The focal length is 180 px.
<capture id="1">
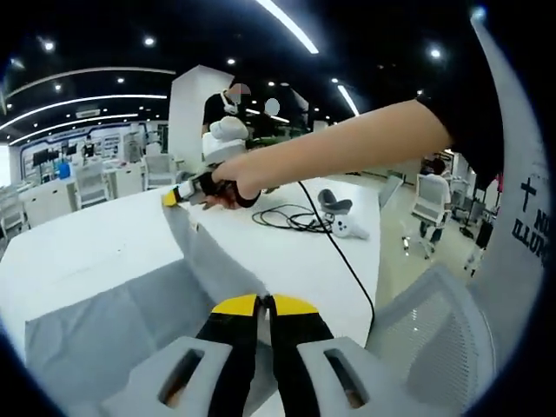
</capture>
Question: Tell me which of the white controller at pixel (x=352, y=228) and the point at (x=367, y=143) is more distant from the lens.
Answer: the white controller at pixel (x=352, y=228)

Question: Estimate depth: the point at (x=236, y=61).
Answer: 2.75 metres

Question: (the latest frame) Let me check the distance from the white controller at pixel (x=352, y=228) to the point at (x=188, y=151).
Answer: 3.30 metres

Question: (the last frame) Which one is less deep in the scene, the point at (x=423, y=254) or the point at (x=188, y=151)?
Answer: the point at (x=423, y=254)

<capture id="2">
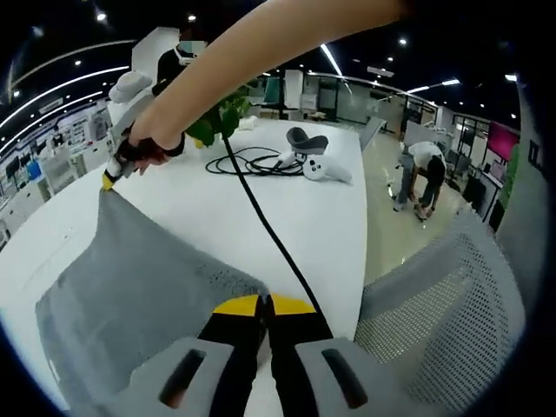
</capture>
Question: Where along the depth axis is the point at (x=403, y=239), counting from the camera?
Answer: 1.58 metres

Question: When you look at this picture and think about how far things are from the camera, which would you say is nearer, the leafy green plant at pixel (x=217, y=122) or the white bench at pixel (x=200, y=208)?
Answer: the white bench

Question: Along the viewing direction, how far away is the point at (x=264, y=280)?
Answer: 0.23 metres

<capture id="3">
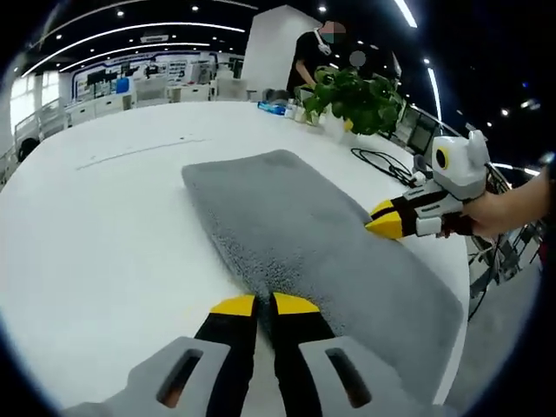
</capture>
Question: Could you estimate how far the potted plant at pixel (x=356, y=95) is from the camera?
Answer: 0.45 metres

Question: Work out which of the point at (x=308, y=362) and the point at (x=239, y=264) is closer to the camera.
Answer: the point at (x=308, y=362)

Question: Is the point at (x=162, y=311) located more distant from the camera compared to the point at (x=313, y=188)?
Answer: nope

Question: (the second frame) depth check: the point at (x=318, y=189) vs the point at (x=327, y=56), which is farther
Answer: the point at (x=327, y=56)

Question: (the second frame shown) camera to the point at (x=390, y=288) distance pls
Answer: 0.18 metres

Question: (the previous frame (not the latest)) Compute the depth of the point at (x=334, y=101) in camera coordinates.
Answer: 5.31 metres

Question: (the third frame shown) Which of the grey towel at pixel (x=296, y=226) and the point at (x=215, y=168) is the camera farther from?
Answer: the point at (x=215, y=168)

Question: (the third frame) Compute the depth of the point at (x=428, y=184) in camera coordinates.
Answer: 0.19 metres

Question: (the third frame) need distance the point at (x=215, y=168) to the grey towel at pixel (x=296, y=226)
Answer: 0.12 metres

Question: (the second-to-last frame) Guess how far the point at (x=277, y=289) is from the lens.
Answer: 0.22 metres

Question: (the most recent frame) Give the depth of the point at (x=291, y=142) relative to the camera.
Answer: 0.42 metres

